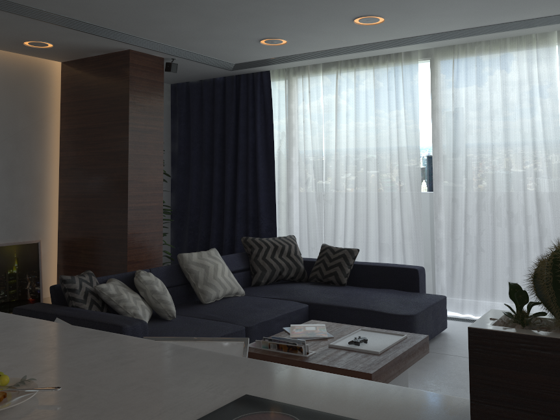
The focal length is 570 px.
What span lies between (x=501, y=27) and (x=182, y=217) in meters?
4.42

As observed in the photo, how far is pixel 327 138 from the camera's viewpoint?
6204 mm

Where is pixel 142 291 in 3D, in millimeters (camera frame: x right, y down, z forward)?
(-931, 546, 4018)

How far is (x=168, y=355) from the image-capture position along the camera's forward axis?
1656 millimetres

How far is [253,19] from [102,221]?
2.54 metres

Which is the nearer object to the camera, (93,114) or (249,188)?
(93,114)

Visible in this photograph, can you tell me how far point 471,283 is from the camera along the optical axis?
5.41 meters

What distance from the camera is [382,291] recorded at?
497 centimetres

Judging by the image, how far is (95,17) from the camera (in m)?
4.39

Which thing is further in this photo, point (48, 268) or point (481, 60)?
point (48, 268)

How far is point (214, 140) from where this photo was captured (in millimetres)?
6944

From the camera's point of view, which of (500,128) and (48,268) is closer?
(500,128)

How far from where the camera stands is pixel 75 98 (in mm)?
5894

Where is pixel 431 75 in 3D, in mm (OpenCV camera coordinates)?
(1521, -1339, 5598)

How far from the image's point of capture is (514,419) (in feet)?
3.41

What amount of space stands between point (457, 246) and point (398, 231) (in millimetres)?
637

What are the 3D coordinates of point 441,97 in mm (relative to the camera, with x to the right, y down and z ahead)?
(1563, -1080, 5427)

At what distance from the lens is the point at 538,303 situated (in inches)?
42.9

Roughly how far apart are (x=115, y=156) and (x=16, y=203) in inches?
45.4

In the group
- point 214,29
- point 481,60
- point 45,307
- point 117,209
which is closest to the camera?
point 45,307

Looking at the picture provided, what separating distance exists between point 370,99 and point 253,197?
181 centimetres

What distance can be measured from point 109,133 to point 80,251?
1224 millimetres

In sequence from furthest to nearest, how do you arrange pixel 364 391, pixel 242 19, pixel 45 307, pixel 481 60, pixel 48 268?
pixel 48 268
pixel 481 60
pixel 242 19
pixel 45 307
pixel 364 391
